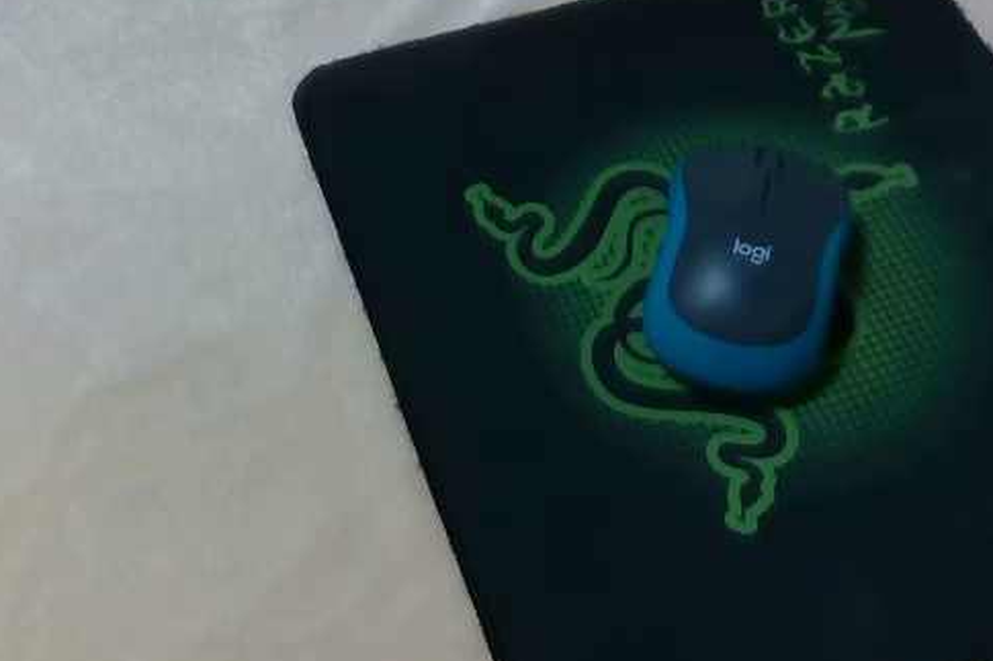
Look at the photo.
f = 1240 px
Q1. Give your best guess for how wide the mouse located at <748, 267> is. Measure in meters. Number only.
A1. 0.053

